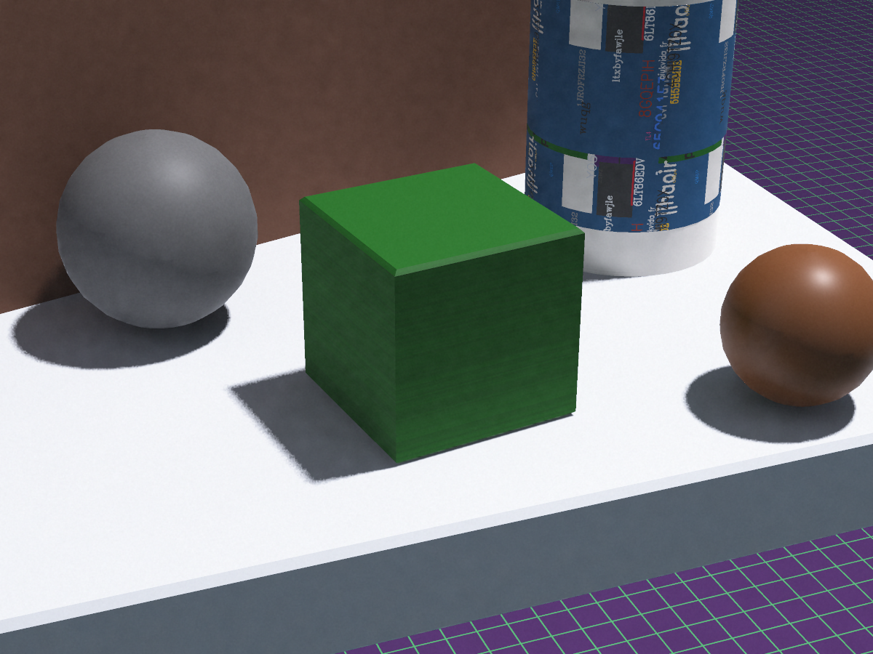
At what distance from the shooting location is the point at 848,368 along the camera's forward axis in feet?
1.296

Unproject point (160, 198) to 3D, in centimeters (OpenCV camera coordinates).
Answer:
(-7.4, -3.5, 42.2)

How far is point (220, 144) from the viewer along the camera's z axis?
487 mm

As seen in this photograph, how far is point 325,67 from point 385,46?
23 millimetres

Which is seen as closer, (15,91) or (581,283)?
(581,283)

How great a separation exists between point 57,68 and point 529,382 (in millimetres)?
164

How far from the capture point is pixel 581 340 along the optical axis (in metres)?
0.450

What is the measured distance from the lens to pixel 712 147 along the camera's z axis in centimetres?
48.1

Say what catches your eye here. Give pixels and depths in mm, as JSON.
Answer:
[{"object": "cube", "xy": [441, 308], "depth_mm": 376}]

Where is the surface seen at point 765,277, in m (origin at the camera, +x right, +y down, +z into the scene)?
(0.084, -0.013, 0.399)

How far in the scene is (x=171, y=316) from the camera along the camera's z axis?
43.7cm

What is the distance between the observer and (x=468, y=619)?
1.243 feet

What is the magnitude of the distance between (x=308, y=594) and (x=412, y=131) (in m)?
0.215

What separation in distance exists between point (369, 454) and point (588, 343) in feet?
0.282

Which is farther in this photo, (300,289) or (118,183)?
(300,289)

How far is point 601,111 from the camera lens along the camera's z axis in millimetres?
466

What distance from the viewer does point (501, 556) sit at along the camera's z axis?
1.228ft

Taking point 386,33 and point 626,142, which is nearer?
point 626,142
